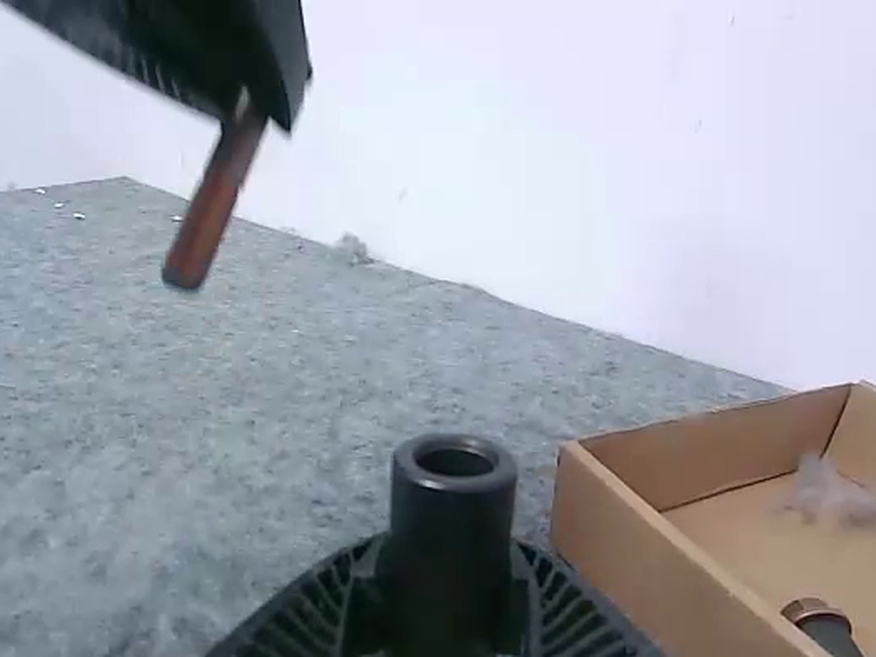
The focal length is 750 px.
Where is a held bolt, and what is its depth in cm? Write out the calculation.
Location: (207, 200)
Edges: (177, 288), (254, 107)
Span in the image = √((254 - 177)² + (288 - 107)²) = 197 px
Actual span ≈ 4.4 cm
Distance = focal length · actual span / span in the image = 750 · 4.4 / 197 = 16.8 cm
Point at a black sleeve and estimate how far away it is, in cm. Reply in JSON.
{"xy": [449, 551], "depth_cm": 11.0}
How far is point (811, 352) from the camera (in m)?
0.442
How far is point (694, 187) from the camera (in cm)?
44.4
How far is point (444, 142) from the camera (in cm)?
51.8
